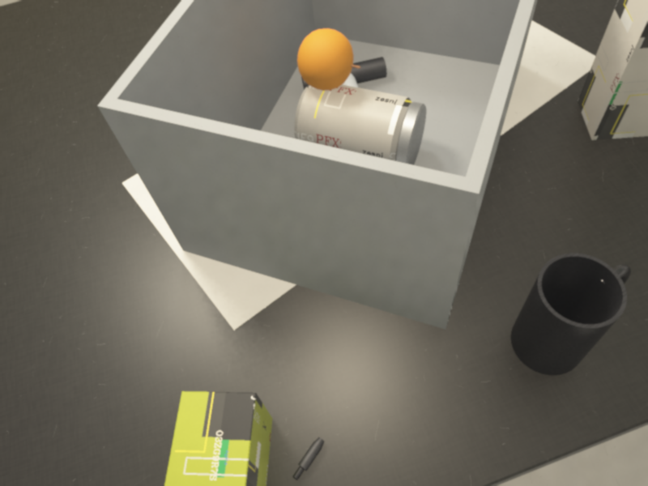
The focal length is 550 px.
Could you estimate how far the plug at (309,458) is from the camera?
Approx. 47.8 cm
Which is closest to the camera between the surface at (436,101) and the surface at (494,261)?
The surface at (494,261)
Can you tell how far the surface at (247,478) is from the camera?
Approx. 41.0 cm
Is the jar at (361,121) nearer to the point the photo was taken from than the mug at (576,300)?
Nope
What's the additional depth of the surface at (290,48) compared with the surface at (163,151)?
Approx. 27.0 cm
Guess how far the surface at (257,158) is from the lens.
Approx. 41.2 cm
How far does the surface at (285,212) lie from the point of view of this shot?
Approx. 46.3 cm
